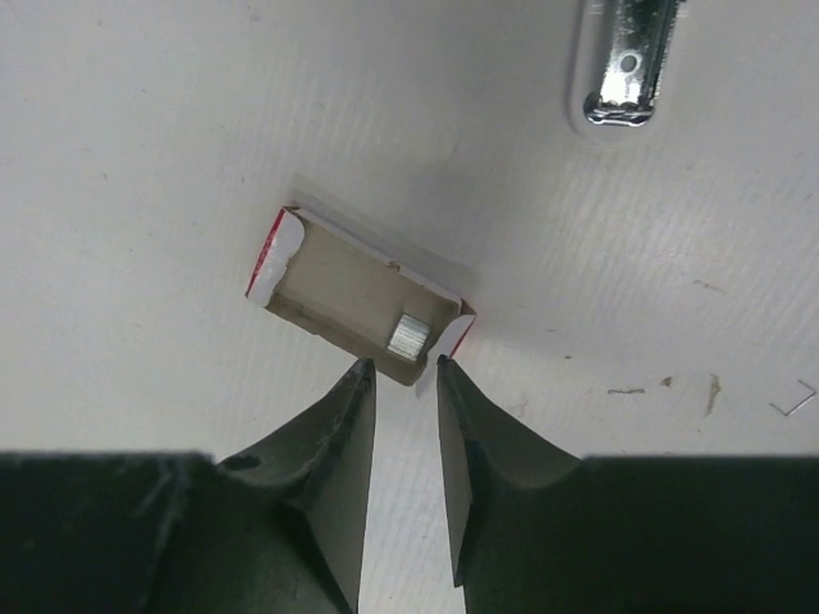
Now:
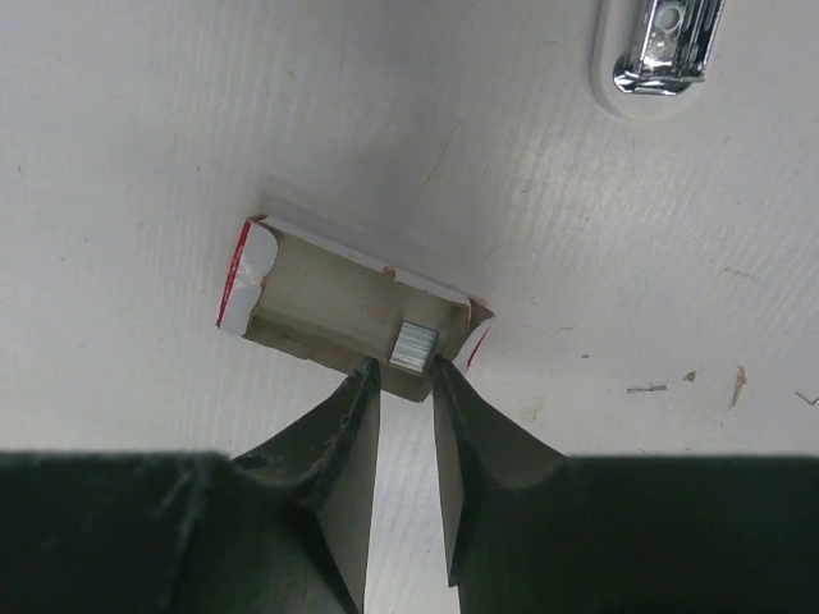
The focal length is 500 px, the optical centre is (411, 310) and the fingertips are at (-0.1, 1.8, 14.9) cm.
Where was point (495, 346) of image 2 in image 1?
[485, 343]
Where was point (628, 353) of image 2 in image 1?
[608, 356]
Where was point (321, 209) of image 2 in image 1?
[343, 207]
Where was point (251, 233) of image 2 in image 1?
[284, 220]
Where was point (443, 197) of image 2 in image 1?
[444, 206]
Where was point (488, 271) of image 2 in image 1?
[480, 274]
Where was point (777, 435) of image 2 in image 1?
[754, 444]
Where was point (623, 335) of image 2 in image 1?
[603, 339]
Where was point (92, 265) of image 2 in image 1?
[153, 255]
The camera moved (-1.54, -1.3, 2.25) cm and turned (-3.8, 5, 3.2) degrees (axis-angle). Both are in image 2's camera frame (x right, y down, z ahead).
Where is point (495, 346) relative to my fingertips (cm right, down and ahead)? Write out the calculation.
Same point in image 1: (485, 343)
Lens distortion: small
Corrected for the turn = (485, 343) rotated by (3.8, -5, -3.2) degrees = (442, 307)
Disparity in x = 442 - 495 = -53 px
Pixels from centre = 442 - 411 = 31 px
Depth = (focal length × move right - pixels from centre × move ahead) / disparity = (500 × (-1.54) - 31 × 2.25) / (-53) = (-770 - 69.75) / (-53) = -839.75 / (-53) = 15.8 cm
Right of the camera = (x - centre x) × depth / focal length = (495 - 411) × 15.8 / 500 = 2.7 cm
Down from the camera = (y - centre y) × depth / focal length = (346 - 310) × 15.8 / 500 = 1.1 cm
From the fingertips = (right, down, depth) - fingertips = (2.7, 1.1, 15.8) - (-0.1, 1.8, 14.9) = (2.8, -0.7, 0.9) cm
Would the fingertips close on that exact spot? maybe
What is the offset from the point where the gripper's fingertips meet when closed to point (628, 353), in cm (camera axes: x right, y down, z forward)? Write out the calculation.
Same point in image 1: (608, 356)
Lens distortion: small
Corrected for the turn = (608, 356) rotated by (3.8, -5, -3.2) degrees = (560, 312)
Disparity in x = 560 - 628 = -68 px
Pixels from centre = 560 - 411 = 149 px
Depth = (focal length × move right - pixels from centre × move ahead) / disparity = (500 × (-1.54) - 149 × 2.25) / (-68) = (-770 - 335.25) / (-68) = -1105.25 / (-68) = 16.3 cm
Right of the camera = (x - centre x) × depth / focal length = (628 - 411) × 16.3 / 500 = 7.1 cm
Down from the camera = (y - centre y) × depth / focal length = (353 - 310) × 16.3 / 500 = 1.4 cm
From the fingertips = (right, down, depth) - fingertips = (7.1, 1.4, 16.3) - (-0.1, 1.8, 14.9) = (7.2, -0.4, 1.4) cm
Would the fingertips close on that exact spot? no
